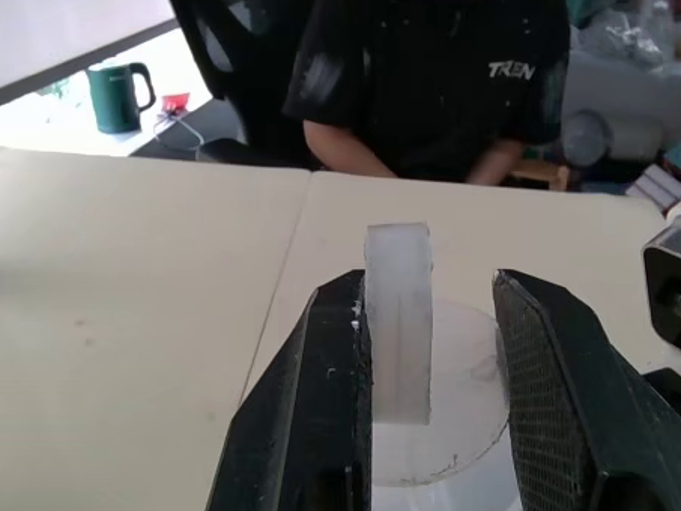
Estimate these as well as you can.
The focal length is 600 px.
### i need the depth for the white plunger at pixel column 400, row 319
Roughly 3 in from the viewpoint.

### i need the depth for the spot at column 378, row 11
Roughly 33 in from the viewpoint.

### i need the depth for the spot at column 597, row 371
Roughly 3 in from the viewpoint.

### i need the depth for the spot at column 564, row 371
Roughly 3 in from the viewpoint.

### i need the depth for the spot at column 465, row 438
Roughly 4 in from the viewpoint.

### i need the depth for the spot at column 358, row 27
Roughly 34 in from the viewpoint.

